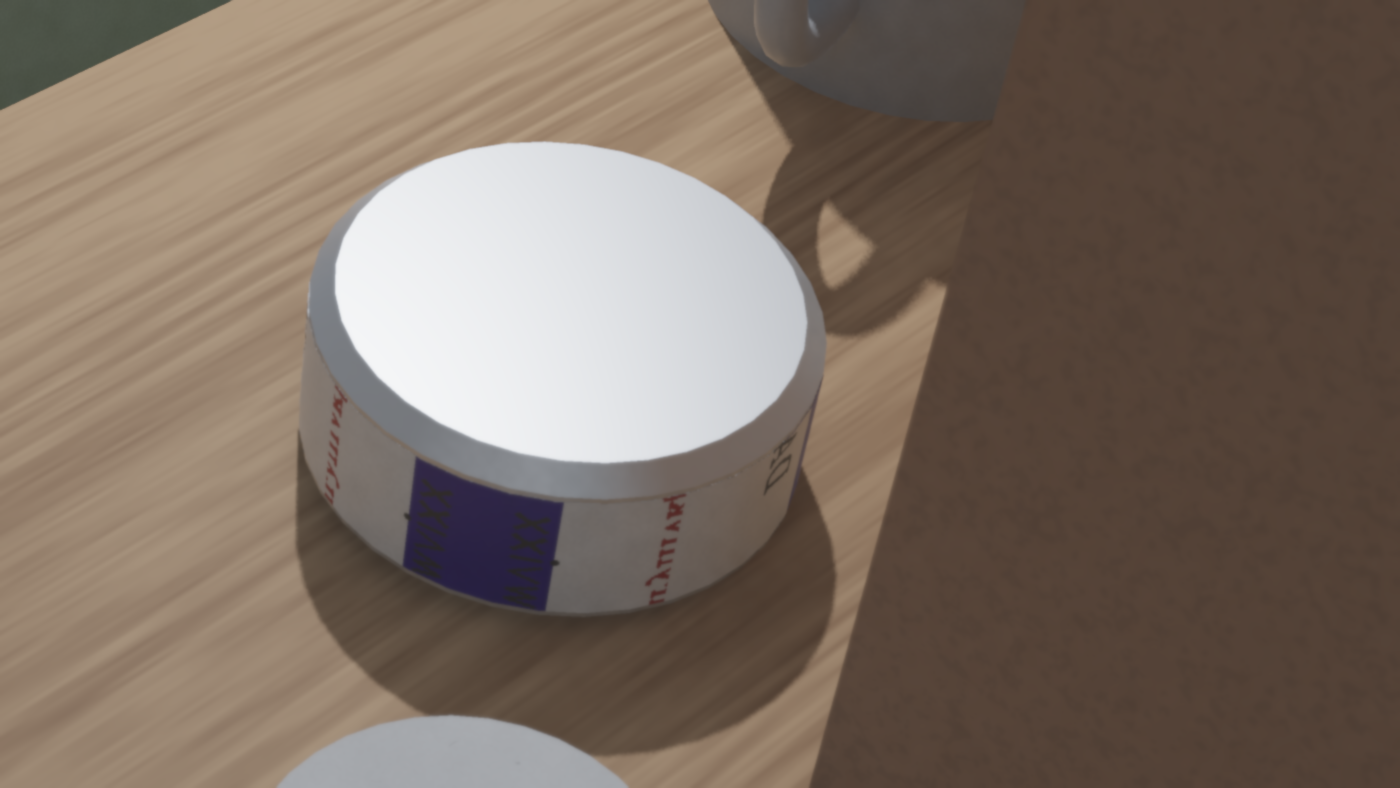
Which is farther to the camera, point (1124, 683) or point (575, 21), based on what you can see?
point (575, 21)

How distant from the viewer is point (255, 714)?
46.4 centimetres

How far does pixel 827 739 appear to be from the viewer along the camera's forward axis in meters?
0.438

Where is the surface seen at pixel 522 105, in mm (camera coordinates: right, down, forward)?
(-34, -55, 582)

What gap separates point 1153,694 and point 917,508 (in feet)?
0.130

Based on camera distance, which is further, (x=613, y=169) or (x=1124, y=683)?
(x=613, y=169)

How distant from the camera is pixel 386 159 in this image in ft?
1.851

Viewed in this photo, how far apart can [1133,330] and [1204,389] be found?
1.1 centimetres

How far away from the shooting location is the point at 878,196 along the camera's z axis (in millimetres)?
578

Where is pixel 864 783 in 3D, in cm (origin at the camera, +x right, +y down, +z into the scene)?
(2.4, 5.6, 43.8)

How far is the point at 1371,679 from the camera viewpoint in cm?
36.6

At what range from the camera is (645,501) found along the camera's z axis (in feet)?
1.535

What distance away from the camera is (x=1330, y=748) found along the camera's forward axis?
0.375 m

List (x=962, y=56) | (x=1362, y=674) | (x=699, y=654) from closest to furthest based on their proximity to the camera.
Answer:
(x=1362, y=674) < (x=699, y=654) < (x=962, y=56)

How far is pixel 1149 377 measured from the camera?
36.5 centimetres

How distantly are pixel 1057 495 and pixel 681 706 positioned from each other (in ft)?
0.367

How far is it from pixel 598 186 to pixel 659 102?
80 mm

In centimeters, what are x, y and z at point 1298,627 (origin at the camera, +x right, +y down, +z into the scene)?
(7.3, 2.8, 36.9)

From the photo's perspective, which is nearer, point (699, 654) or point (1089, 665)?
point (1089, 665)

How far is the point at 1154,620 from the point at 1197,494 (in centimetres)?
2.3

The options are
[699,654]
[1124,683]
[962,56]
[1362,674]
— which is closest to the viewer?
[1362,674]

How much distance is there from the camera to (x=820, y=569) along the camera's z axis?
0.505m

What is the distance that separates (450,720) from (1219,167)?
0.158 m
